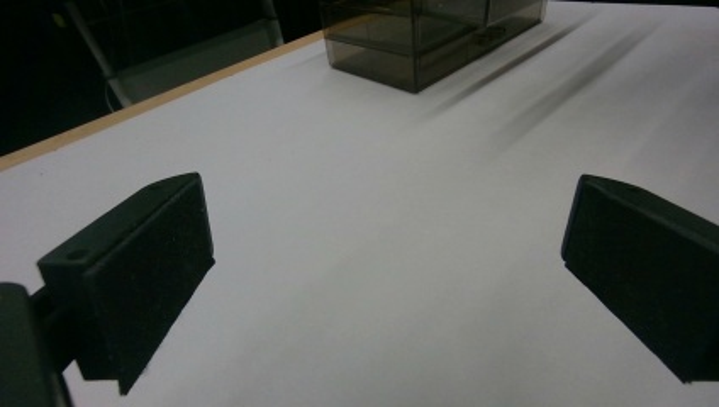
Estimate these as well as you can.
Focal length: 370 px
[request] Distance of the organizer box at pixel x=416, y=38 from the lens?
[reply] 32 cm
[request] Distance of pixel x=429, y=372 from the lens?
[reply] 15 cm
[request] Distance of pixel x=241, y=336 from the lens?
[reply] 18 cm
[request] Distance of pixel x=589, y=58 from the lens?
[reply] 36 cm
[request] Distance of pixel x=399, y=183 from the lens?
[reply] 25 cm
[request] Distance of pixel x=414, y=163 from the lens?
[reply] 27 cm
